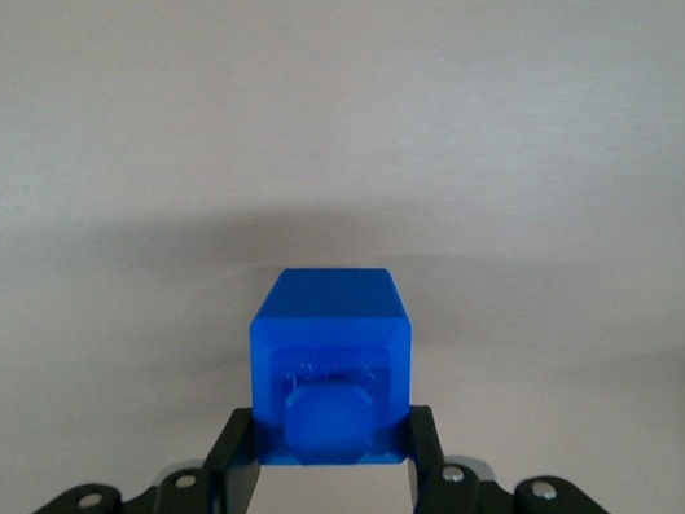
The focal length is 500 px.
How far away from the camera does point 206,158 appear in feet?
0.837

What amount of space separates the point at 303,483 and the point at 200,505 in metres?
0.190

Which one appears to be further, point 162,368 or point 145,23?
point 162,368

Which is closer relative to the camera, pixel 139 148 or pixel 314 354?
pixel 314 354

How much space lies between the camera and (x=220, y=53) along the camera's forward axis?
24.8cm

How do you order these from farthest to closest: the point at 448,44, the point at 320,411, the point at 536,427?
the point at 536,427
the point at 448,44
the point at 320,411

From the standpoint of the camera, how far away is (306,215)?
256mm

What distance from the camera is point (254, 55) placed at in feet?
0.810

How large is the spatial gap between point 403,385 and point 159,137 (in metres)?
0.184

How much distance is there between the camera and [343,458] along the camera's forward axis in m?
0.140

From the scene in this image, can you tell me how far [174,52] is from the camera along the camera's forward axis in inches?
9.81

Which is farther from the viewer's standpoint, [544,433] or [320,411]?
[544,433]

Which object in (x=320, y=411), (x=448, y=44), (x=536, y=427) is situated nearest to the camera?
(x=320, y=411)

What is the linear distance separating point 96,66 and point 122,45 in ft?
0.055

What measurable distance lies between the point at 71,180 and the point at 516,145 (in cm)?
22.7

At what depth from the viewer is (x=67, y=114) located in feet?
0.842

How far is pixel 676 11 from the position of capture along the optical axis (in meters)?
0.231

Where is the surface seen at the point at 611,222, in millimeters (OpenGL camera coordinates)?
(138, 18, -247)

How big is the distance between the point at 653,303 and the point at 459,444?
12.6 cm

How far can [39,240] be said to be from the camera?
0.873 feet

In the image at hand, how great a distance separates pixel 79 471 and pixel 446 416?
0.204 metres

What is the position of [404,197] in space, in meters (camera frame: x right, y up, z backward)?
(0.032, 0.030, -0.252)

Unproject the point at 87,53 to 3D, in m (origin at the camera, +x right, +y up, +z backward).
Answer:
(-0.127, 0.102, -0.252)
